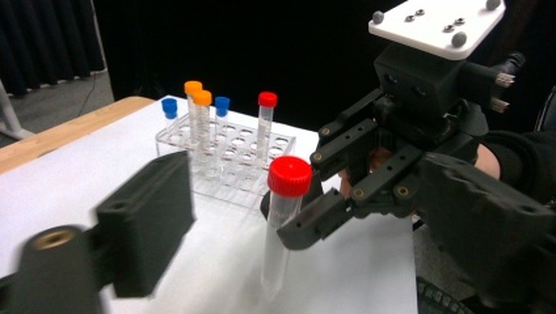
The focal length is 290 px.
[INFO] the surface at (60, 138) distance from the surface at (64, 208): 0.213 m
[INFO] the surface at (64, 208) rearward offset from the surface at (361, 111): 0.123 m
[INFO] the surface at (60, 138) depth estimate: 0.471 m
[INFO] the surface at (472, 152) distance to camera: 0.158 m
